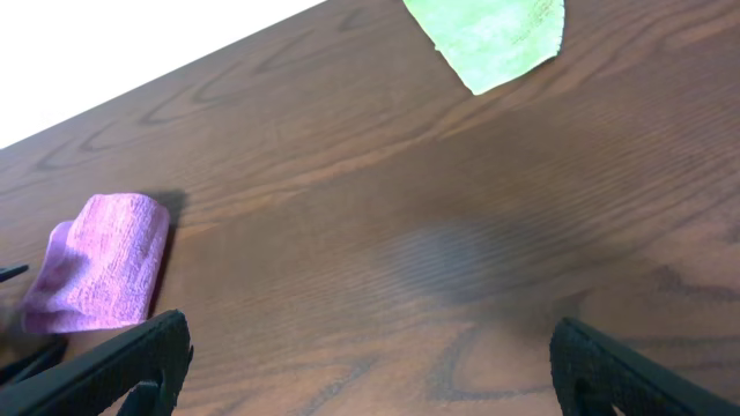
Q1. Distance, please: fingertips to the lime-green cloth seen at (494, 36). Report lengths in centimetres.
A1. Approx. 41 centimetres.

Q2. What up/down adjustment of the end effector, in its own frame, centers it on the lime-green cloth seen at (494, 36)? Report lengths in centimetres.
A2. 7 centimetres up.

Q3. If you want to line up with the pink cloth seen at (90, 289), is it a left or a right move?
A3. Left.

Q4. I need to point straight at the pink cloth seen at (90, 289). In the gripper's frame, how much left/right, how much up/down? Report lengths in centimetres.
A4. 27 centimetres left / 15 centimetres down.

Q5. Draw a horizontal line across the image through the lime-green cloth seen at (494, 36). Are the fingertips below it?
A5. Yes.

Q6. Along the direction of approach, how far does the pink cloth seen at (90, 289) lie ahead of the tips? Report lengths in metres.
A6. Approx. 0.22 metres.

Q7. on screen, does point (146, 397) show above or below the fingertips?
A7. Below.

